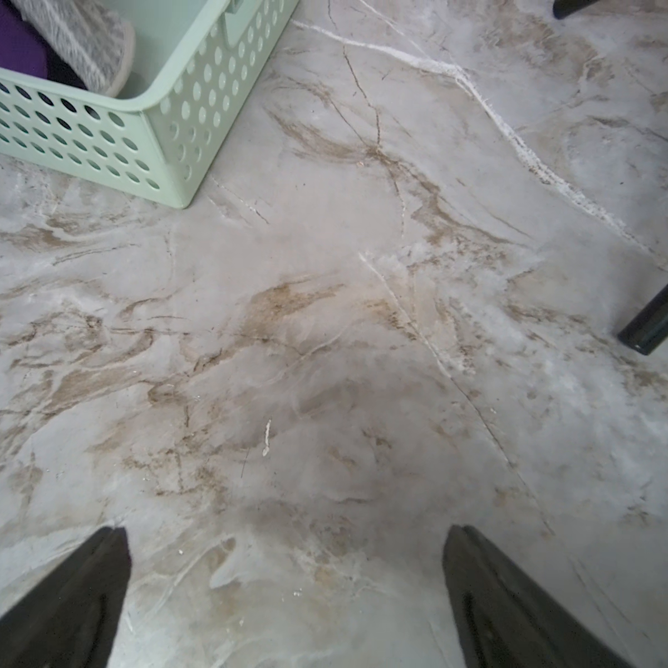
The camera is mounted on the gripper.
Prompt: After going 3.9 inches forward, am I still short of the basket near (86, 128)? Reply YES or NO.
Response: YES.

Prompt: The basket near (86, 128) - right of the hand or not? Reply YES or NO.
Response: NO.

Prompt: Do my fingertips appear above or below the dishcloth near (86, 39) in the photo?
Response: Below.

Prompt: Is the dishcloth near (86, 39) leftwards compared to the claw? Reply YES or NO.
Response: YES.

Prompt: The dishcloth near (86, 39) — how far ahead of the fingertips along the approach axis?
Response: 22.5 centimetres.

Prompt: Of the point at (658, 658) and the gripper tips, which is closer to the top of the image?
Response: The gripper tips.

